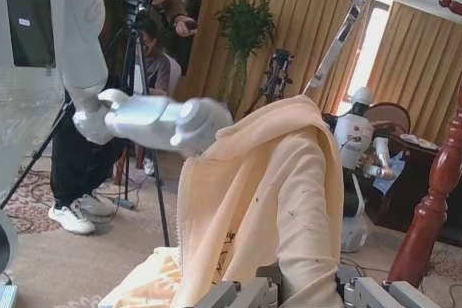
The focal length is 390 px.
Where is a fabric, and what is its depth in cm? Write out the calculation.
Location: (426, 51)
Opposite edges: (406, 109), (437, 17)
Apparent span = √((437 - 406)² + (109 - 17)²) = 97 px
True span ≈ 119.1 cm
Distance from the camera = focal length · true span / apparent span = 390 · 119.1 / 97 = 478.9 cm
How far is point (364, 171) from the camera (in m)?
3.07
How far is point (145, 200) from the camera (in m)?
2.64
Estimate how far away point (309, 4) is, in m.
4.68
